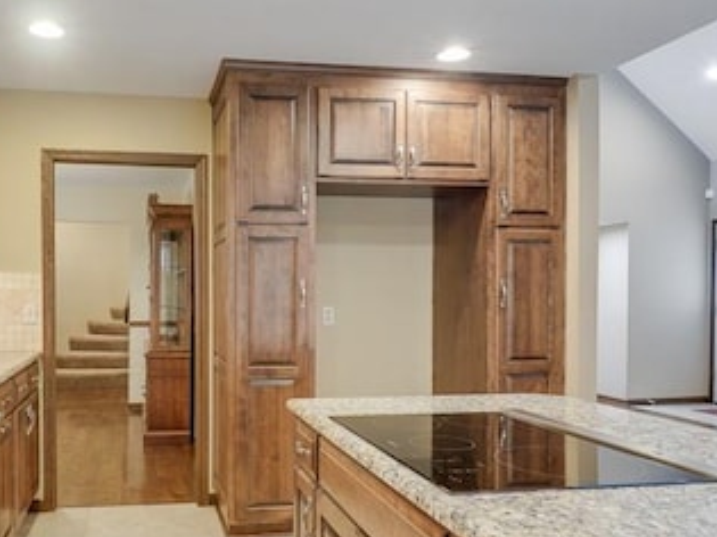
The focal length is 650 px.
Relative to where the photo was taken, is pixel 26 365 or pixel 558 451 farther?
pixel 26 365

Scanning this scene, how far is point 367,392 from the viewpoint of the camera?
4.05 meters

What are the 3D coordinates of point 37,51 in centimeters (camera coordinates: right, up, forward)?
(-156, 106, 297)

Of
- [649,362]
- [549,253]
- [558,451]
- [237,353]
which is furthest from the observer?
[649,362]

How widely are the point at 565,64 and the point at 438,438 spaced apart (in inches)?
103

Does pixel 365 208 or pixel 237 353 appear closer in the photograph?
pixel 237 353

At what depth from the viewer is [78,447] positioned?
4.94 m

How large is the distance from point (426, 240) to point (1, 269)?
2563 mm

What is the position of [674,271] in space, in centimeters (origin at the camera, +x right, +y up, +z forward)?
(343, -7, 815)

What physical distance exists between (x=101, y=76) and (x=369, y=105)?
1.45 meters

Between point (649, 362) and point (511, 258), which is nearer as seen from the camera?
point (511, 258)

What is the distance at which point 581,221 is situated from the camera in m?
3.85

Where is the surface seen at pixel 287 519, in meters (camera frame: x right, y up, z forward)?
(-0.37, -1.30, 3.29)

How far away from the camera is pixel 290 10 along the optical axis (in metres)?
2.78

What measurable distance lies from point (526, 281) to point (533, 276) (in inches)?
1.9

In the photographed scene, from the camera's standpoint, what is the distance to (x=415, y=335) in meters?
4.15

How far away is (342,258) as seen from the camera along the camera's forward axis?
4011mm

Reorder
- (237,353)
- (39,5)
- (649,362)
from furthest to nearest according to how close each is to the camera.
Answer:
(649,362) → (237,353) → (39,5)

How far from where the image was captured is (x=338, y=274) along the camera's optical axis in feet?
13.1

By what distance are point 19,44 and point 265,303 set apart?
173 centimetres

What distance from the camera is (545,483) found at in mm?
1313

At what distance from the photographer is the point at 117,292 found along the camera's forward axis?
31.0 ft

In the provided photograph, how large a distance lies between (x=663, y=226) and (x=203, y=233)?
598 centimetres
